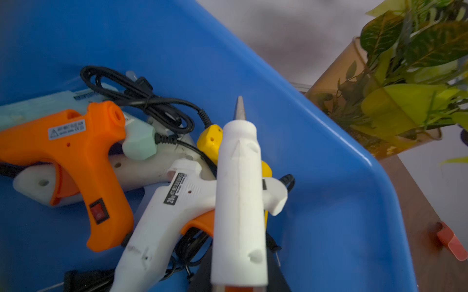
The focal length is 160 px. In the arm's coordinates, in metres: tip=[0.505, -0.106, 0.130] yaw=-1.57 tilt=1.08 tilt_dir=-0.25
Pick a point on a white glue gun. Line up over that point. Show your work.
White glue gun: at (179, 202)
Going straight down, the gripper lands at: (234, 251)
Offset right in the picture ≈ -0.031 m
Offset up in the picture ≈ 0.032 m
Picture right, in the arm's axes = (cos(yaw), sin(yaw)) = (cos(-1.57), sin(-1.57)) = (0.001, -1.000)
Picture up, in the arm's axes = (-sin(yaw), cos(yaw)) = (1.000, 0.001)
Move = offset right × picture right + offset up × picture up = -0.031 × (0.001, -1.000) + 0.032 × (1.000, 0.001) = (0.032, 0.031) m
Goal = tip + move = (0.505, -0.106) + (0.032, 0.031) = (0.537, -0.075) m
Length of the move = √(0.032² + 0.031²) = 0.045 m
Lined up before moving (within 0.02 m)? 0.045 ≥ 0.02, so no
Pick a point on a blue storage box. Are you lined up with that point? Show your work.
Blue storage box: at (338, 227)
Going straight down, the gripper lands at: (234, 251)
Offset right in the picture ≈ 0.146 m
Offset up in the picture ≈ 0.028 m
Picture right, in the arm's axes = (cos(yaw), sin(yaw)) = (cos(-1.57), sin(-1.57)) = (0.001, -1.000)
Picture up, in the arm's axes = (-sin(yaw), cos(yaw)) = (1.000, 0.001)
Move = offset right × picture right + offset up × picture up = 0.146 × (0.001, -1.000) + 0.028 × (1.000, 0.001) = (0.028, -0.146) m
Goal = tip + move = (0.505, -0.106) + (0.028, -0.146) = (0.533, -0.252) m
Length of the move = √(0.028² + (-0.146)²) = 0.149 m
Lined up (within 0.02 m)? 0.149 ≥ 0.02, so no
